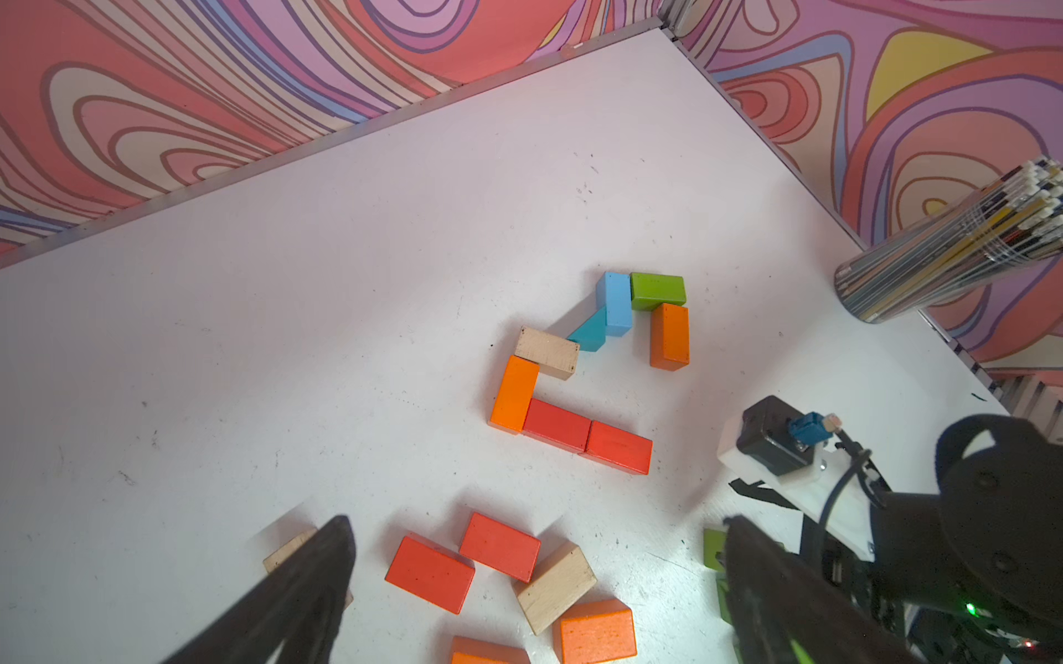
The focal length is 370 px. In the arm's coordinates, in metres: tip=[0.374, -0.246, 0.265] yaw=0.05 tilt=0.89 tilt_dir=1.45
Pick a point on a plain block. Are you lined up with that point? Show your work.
Plain block: pixel (496, 545)
Spot straight below the gripper: (475, 508)
Error right in the picture ≈ 0.016 m
Error up in the picture ≈ -0.023 m
Picture right, in the arm's axes = (cos(yaw), sin(yaw)) = (cos(0.05), sin(0.05)) = (0.999, 0.050)
Picture up, in the arm's axes = (-sin(yaw), cos(yaw)) = (-0.050, 0.999)
Move = error right × picture right + error up × picture up = 0.016 × (0.999, 0.050) + (-0.023) × (-0.050, 0.999) = (0.017, -0.022) m
New position = tip + move = (0.374, -0.246) + (0.017, -0.022) = (0.391, -0.268) m
Length of the move = √(0.017² + (-0.022)²) = 0.028 m
Lined up (within 0.02 m)? 0.028 ≥ 0.02, so no
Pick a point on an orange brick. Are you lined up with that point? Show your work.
Orange brick: pixel (592, 628)
Spot straight below the gripper: (475, 508)
Error right in the picture ≈ 0.091 m
Error up in the picture ≈ -0.077 m
Picture right, in the arm's axes = (cos(yaw), sin(yaw)) = (cos(0.05), sin(0.05)) = (0.999, 0.050)
Picture up, in the arm's axes = (-sin(yaw), cos(yaw)) = (-0.050, 0.999)
Move = error right × picture right + error up × picture up = 0.091 × (0.999, 0.050) + (-0.077) × (-0.050, 0.999) = (0.095, -0.072) m
New position = tip + move = (0.374, -0.246) + (0.095, -0.072) = (0.469, -0.318) m
Length of the move = √(0.095² + (-0.072)²) = 0.119 m
Lined up (within 0.02 m)? 0.119 ≥ 0.02, so no
